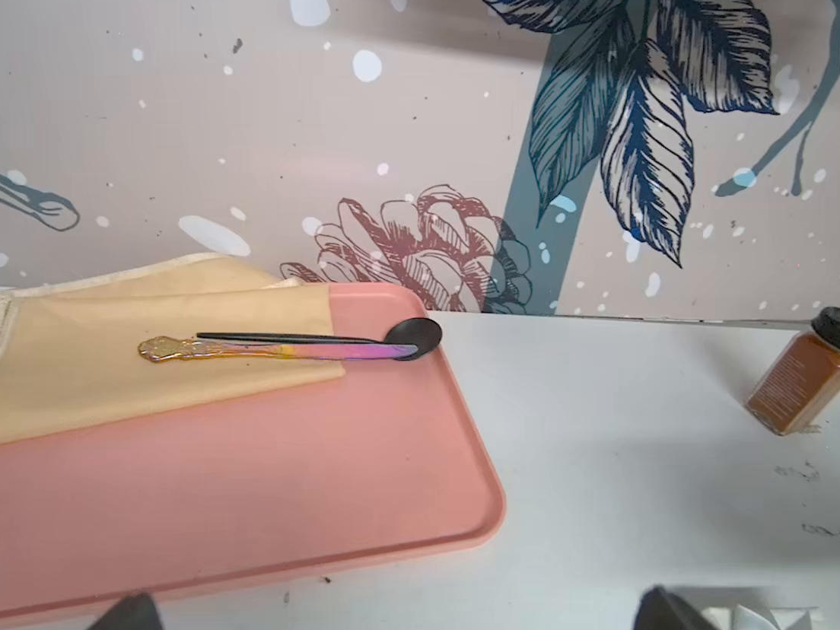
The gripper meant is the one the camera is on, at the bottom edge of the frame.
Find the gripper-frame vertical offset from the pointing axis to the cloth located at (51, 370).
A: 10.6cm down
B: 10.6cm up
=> A
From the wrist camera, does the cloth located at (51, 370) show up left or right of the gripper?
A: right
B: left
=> B
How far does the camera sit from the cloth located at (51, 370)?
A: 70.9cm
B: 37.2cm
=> B
